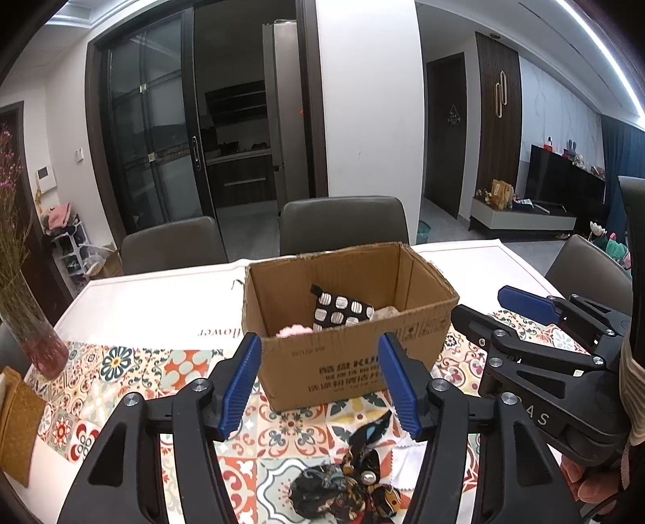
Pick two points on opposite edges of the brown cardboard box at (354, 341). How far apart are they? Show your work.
Physical span ≈ 20.1 cm
Opposite edges: (340, 249), (363, 394)
Apparent span = sqrt((363 - 340)^2 + (394 - 249)^2) = 147 px
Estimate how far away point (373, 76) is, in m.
1.005
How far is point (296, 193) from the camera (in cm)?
156.6
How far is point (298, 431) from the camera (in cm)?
27.4
